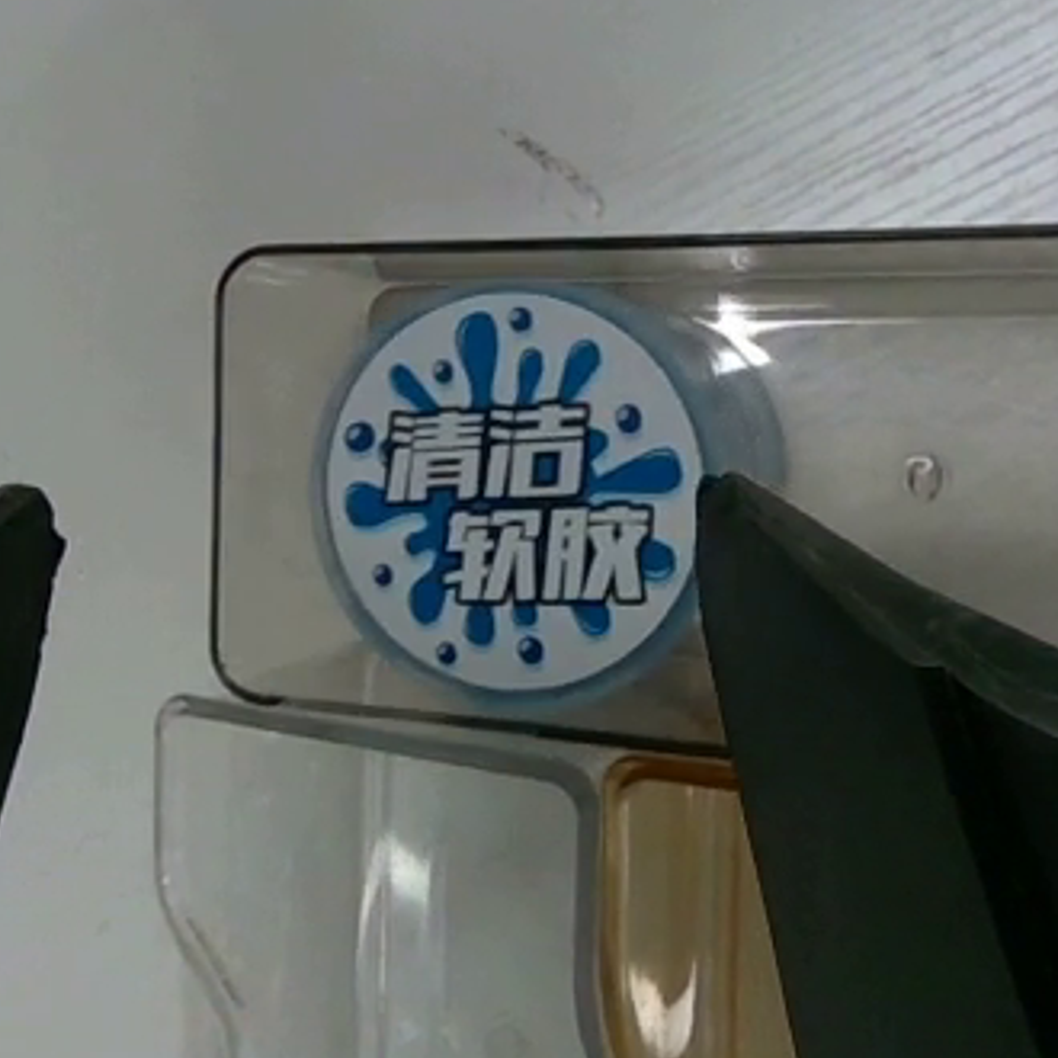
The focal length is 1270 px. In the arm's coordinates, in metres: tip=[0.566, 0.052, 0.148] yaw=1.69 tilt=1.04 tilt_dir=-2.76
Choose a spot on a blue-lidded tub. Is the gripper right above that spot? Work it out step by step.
Blue-lidded tub: pixel (514, 492)
Where the gripper would land: (498, 501)
Offset right in the picture ≈ 0.003 m
Offset up in the picture ≈ 0.002 m
Picture right, in the arm's axes = (cos(yaw), sin(yaw)) = (cos(1.69), sin(1.69)) = (-0.119, 0.993)
Picture up, in the arm's axes = (-sin(yaw), cos(yaw)) = (-0.993, -0.119)
Move = offset right × picture right + offset up × picture up = 0.003 × (-0.119, 0.993) + 0.002 × (-0.993, -0.119) = (-0.002, 0.003) m
New position = tip + move = (0.566, 0.052) + (-0.002, 0.003) = (0.564, 0.055) m
Length of the move = √((-0.002)² + 0.003²) = 0.004 m
Lined up (within 0.02 m)? 0.004 < 0.02, so yes
